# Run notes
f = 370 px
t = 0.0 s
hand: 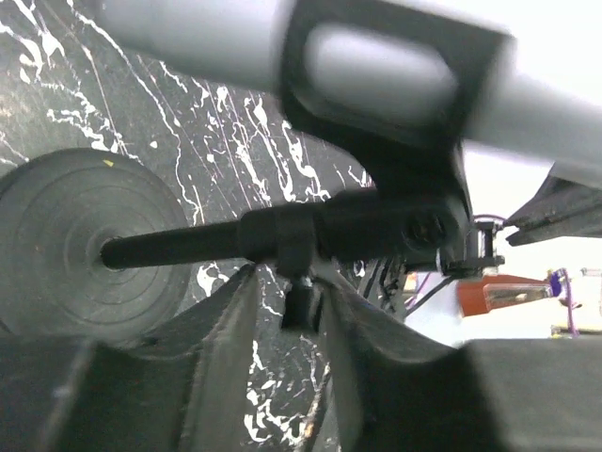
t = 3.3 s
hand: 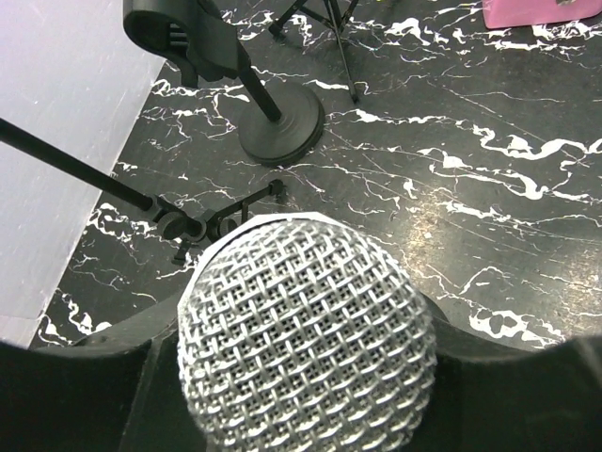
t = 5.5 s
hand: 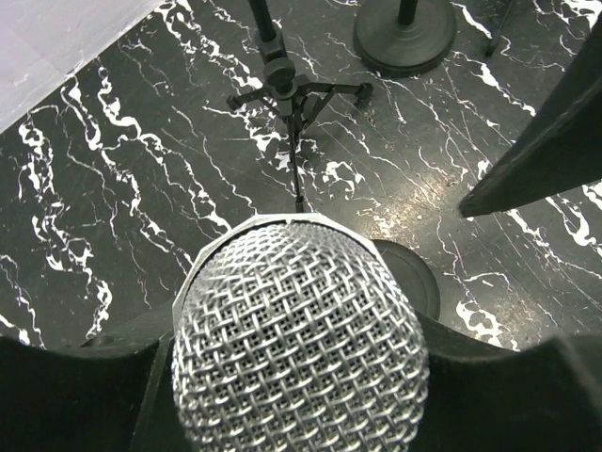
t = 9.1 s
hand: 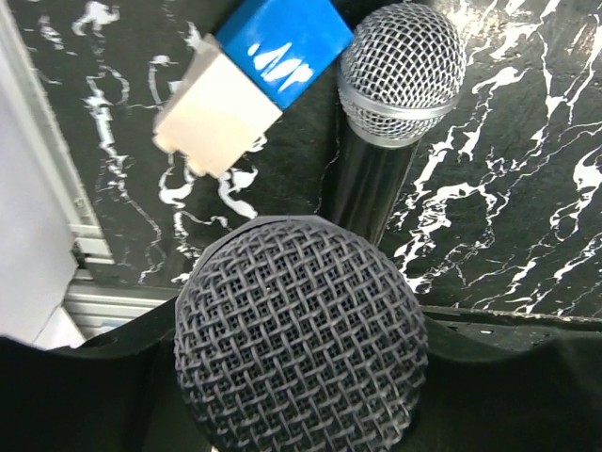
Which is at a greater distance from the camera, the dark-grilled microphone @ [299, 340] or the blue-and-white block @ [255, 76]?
The blue-and-white block
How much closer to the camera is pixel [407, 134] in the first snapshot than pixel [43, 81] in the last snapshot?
4.0 in
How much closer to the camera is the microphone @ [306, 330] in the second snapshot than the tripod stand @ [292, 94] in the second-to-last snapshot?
9.3 in
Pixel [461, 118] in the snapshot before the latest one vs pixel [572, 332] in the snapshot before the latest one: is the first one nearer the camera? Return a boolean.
False
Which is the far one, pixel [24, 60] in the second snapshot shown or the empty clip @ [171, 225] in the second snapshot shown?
Pixel [24, 60] in the second snapshot shown
